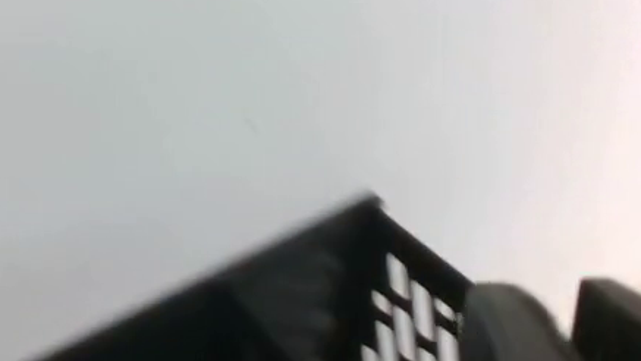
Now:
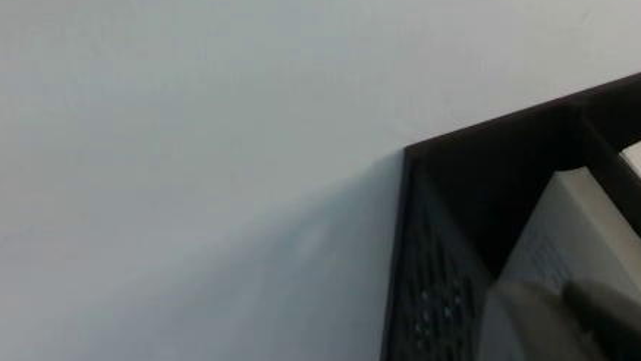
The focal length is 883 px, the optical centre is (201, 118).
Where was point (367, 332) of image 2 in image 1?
out of view
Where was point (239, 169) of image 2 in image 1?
out of view
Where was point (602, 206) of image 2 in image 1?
out of view
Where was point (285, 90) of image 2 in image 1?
out of view
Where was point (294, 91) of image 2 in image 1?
out of view
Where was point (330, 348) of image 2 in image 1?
out of view
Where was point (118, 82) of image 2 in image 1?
out of view
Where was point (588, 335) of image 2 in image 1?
on the gripper
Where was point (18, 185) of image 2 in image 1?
out of view
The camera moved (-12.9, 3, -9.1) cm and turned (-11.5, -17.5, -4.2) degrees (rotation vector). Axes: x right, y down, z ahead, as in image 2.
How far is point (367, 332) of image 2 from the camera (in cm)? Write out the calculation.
Same point in image 1: out of view, so can't triangulate
Estimated depth ≈ 55.6 cm
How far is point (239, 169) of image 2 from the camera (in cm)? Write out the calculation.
Same point in image 1: out of view, so can't triangulate
Estimated depth ≈ 39.7 cm
